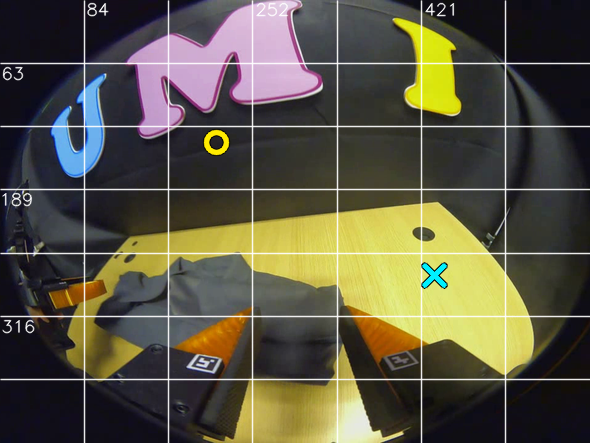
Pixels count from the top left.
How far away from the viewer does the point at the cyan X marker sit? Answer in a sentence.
The distance from the camera to the point at the cyan X marker is 10.9 inches.
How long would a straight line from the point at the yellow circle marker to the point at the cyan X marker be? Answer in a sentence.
The point at the cyan X marker lies at a distance from the point at the yellow circle marker of about 19.0 inches.
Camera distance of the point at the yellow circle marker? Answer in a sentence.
From the lens, the point at the yellow circle marker is about 12.6 inches away.
